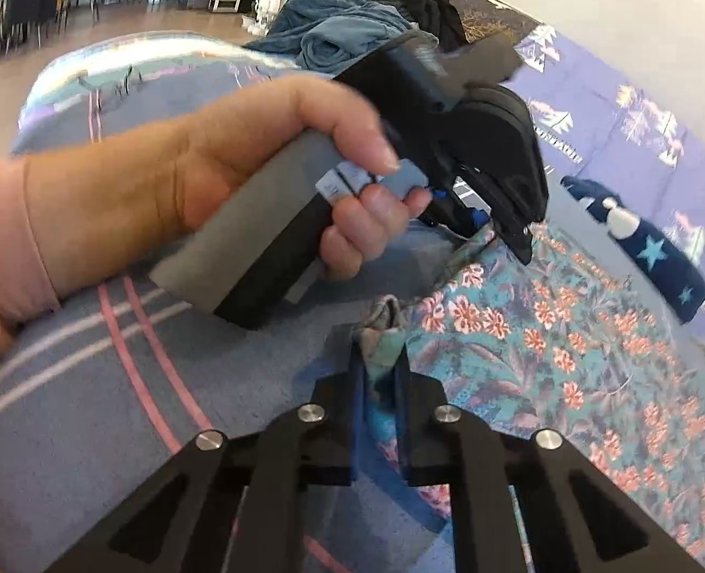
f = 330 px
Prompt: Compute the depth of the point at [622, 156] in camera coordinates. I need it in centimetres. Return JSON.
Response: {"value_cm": 69.3}

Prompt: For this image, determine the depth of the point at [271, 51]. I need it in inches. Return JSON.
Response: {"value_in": 29.6}

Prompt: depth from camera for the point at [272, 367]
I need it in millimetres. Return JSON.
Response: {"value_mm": 124}

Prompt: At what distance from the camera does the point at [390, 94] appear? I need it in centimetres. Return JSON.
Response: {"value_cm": 11.3}

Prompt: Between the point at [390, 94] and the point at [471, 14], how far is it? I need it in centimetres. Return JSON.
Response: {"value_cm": 144.7}

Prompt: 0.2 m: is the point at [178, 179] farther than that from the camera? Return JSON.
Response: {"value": false}

